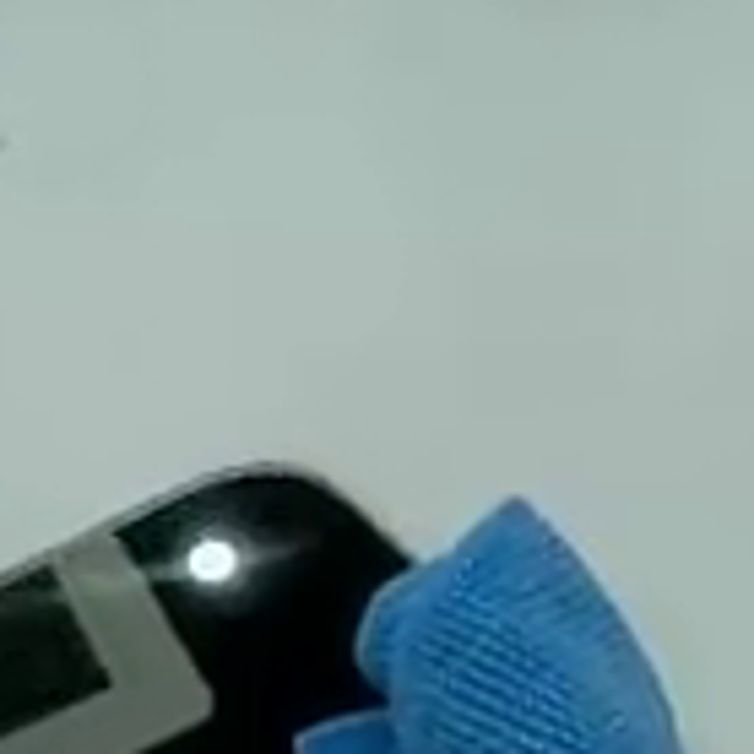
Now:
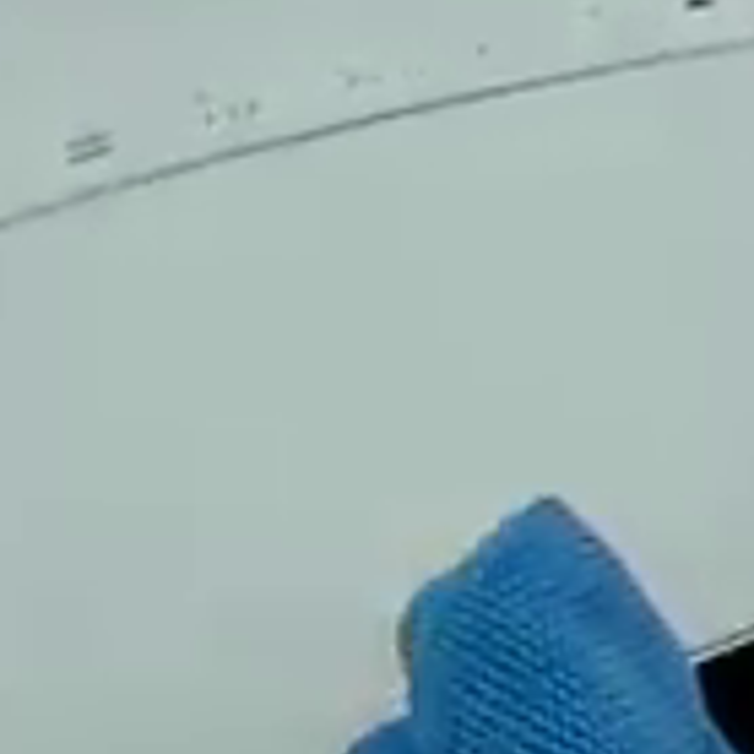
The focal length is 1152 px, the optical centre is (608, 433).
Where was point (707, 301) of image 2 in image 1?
out of view
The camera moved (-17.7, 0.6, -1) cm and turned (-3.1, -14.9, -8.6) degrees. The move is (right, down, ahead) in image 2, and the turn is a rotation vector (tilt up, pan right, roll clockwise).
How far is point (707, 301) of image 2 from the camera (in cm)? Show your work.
Same point in image 1: out of view, so can't triangulate
Depth ≈ 24.0 cm
